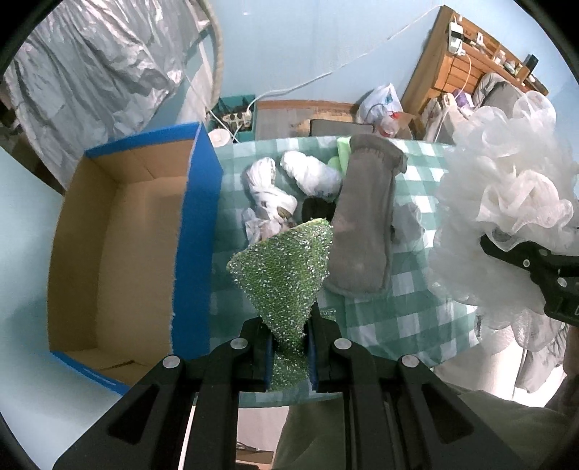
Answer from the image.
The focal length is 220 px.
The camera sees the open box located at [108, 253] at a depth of 27.6 centimeters.
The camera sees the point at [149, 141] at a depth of 22.3 centimeters.
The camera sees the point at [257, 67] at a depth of 91.8 centimeters.
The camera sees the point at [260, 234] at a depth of 26.1 centimeters.
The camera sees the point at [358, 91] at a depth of 109.1 centimeters.
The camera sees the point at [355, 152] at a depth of 26.5 centimeters.
